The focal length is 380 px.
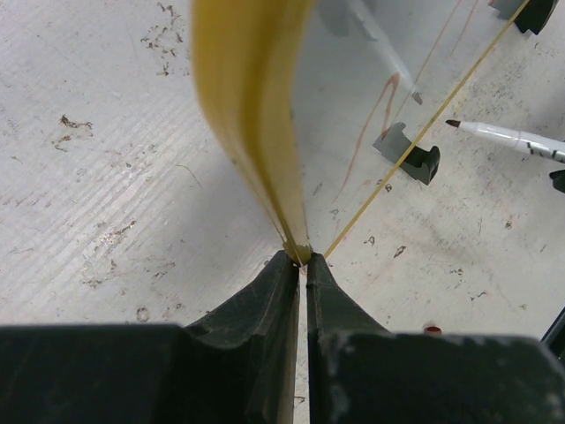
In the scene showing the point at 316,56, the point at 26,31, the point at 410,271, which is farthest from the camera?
the point at 410,271

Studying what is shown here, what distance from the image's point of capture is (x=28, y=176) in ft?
0.667

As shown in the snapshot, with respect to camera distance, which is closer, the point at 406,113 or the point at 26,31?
the point at 26,31

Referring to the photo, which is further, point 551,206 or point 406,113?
point 551,206

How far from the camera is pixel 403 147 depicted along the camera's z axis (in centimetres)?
25.3

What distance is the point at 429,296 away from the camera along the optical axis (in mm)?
266

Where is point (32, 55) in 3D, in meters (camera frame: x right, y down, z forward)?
(-0.123, -0.078, 0.199)

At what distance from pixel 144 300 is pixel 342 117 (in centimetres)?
16.2

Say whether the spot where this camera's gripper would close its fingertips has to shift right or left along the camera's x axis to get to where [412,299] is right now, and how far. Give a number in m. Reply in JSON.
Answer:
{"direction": "right", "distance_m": 0.085}

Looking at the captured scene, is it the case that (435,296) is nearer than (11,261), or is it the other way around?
(11,261)

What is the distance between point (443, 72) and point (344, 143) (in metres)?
0.089

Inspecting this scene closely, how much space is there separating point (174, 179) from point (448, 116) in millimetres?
186

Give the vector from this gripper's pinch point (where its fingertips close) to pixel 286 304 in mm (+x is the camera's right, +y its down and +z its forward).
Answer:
(-7, 6, -44)

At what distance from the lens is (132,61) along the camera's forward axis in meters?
0.210

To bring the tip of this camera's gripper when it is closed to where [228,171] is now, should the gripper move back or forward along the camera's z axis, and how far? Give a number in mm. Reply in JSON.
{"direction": "forward", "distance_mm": 77}

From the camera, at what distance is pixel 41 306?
8.27 inches

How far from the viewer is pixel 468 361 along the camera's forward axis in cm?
3.0

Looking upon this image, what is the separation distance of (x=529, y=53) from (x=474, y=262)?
16.1 centimetres

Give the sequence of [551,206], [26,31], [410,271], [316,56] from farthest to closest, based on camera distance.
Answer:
[551,206] → [410,271] → [316,56] → [26,31]

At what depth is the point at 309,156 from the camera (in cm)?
24.2

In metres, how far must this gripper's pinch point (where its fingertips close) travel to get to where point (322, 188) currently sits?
0.102

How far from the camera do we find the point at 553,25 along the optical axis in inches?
10.70

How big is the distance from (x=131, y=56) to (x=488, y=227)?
10.25 inches

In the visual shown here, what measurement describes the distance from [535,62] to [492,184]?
0.322ft

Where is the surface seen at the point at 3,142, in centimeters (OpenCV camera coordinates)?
(-13.8, -3.4, 20.0)

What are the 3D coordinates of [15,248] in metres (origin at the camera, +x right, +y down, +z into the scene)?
(-0.136, 0.019, 0.205)

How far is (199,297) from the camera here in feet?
0.750
